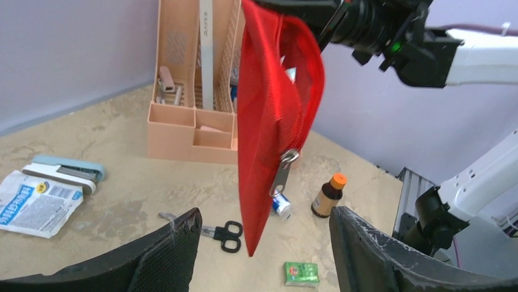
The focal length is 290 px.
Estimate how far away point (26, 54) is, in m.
0.501
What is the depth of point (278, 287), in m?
0.467
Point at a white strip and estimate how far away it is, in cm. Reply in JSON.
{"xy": [208, 63], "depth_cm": 54.6}
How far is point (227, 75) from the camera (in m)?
0.741
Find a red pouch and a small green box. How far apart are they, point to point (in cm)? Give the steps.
Red pouch: at (278, 102), depth ≈ 13.6 cm
Small green box: at (300, 272), depth ≈ 47.8 cm
Gap in the image plane ≈ 20.6 cm
Depth gap = 47.8 - 13.6 = 34.2 cm
Total distance = √(gap in the image plane² + depth gap²) = √(20.6² + 34.2²) = 39.9 cm
